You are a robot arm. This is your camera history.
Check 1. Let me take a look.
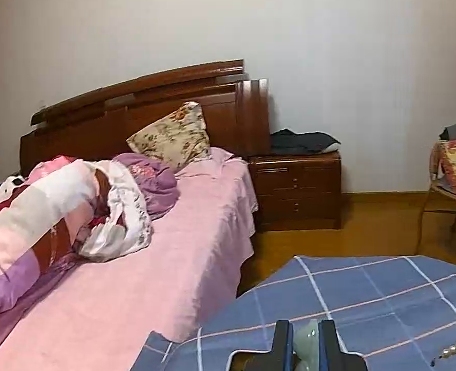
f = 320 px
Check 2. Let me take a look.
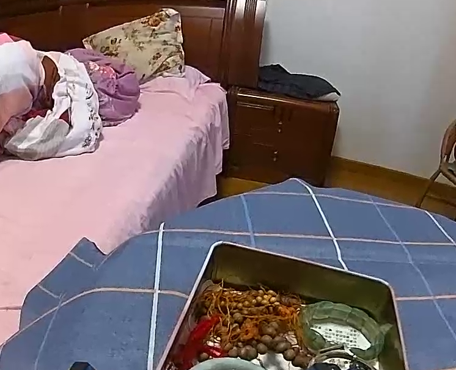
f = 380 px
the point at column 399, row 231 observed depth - 0.43 m
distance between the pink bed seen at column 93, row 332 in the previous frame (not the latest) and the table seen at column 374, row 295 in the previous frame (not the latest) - 0.62 m
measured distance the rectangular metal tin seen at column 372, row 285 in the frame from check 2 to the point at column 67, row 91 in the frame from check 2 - 1.02 m
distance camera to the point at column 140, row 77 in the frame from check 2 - 1.63 m
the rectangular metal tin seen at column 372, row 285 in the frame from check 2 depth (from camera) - 0.28 m
